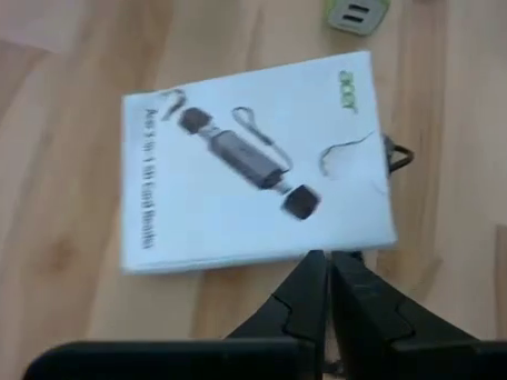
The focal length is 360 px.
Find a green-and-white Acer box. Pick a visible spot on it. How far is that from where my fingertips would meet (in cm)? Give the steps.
Where the fingertips would meet: pixel (328, 266), depth ≈ 11.0 cm
Green-and-white Acer box: pixel (256, 183), depth ≈ 15.6 cm
Ahead = object depth − fingertip depth = 15.6 − 11.0 = 4.6 cm
Right of the fingertips ≈ -2.7 cm
Down from the fingertips ≈ -2.8 cm
Distance = √(ahead² + right² + down²) = √(4.6² + (-2.7)² + (-2.8)²) = 6.0 cm
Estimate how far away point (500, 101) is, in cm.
24.3
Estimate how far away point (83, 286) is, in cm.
16.8
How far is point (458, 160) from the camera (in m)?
0.228
